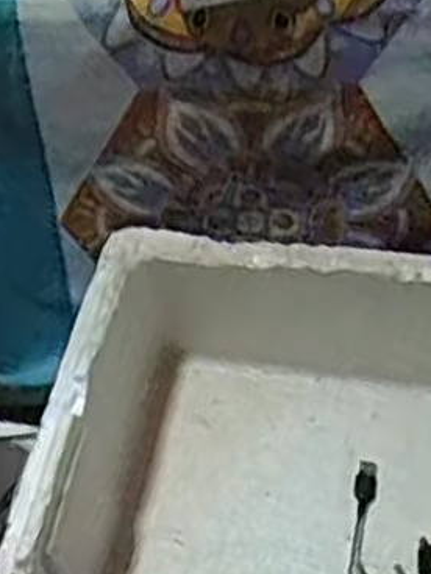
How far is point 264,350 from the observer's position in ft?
2.989

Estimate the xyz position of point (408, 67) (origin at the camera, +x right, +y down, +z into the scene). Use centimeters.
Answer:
(14.0, -16.0, 81.4)

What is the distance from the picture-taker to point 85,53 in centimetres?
78.5

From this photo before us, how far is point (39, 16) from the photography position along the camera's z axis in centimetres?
75.9

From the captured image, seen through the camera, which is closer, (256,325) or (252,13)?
(252,13)

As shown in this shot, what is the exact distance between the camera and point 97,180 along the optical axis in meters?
0.889

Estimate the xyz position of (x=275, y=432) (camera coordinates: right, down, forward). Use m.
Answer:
(0.048, 0.117, 0.907)

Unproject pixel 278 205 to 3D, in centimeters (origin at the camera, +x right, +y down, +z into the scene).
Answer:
(5.1, -6.6, 90.5)

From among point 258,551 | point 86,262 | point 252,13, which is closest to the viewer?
point 252,13

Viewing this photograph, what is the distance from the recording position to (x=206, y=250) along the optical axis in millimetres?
842

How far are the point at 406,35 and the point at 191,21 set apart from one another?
155 mm

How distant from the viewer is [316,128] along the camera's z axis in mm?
844

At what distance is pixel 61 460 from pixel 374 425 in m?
0.272

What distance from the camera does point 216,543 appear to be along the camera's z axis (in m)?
0.851

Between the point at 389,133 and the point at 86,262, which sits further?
the point at 86,262

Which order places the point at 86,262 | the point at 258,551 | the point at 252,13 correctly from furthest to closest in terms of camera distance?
1. the point at 86,262
2. the point at 258,551
3. the point at 252,13

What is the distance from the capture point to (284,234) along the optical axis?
0.923m

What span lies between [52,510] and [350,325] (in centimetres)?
27.3

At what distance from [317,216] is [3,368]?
305mm

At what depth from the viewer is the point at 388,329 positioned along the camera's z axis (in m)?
0.860

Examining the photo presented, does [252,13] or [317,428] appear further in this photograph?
[317,428]

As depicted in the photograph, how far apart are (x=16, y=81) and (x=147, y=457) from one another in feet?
1.012
